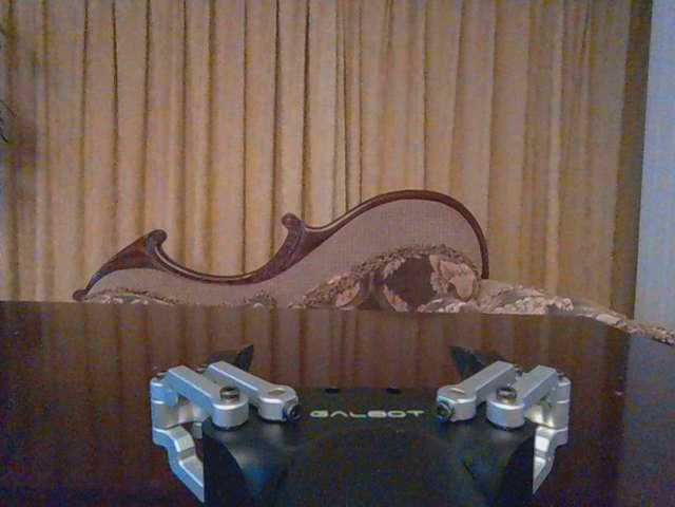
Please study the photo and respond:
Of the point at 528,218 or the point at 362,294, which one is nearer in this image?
the point at 362,294

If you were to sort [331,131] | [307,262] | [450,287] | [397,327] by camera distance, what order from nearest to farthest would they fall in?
[397,327] < [450,287] < [307,262] < [331,131]

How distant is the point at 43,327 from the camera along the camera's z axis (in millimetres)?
411

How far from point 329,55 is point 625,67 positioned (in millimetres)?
1547

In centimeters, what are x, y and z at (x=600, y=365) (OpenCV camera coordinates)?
(22.7, 9.3, 34.7)

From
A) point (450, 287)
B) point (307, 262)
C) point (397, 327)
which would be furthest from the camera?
point (307, 262)

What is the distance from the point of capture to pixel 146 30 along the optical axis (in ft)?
7.05

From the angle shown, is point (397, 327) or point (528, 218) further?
point (528, 218)

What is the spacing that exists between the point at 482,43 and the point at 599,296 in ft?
4.85

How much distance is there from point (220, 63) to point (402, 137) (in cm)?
102.8

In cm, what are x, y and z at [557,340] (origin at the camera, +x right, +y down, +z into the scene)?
(22.8, 8.6, 41.8)

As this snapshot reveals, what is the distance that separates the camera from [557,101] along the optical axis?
2137 mm

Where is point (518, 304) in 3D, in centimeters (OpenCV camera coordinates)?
(52.9, 13.9, 117.5)

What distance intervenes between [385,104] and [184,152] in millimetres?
1097

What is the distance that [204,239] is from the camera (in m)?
2.20

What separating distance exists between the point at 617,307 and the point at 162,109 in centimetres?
263.3

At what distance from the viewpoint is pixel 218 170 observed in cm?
217.5

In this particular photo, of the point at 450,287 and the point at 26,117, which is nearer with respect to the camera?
the point at 450,287

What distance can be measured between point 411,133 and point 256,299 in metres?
1.24

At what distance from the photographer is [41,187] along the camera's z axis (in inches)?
86.05

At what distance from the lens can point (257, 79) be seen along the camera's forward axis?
2.15m

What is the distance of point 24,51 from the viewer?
7.082 ft

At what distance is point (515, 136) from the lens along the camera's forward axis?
2.16 m
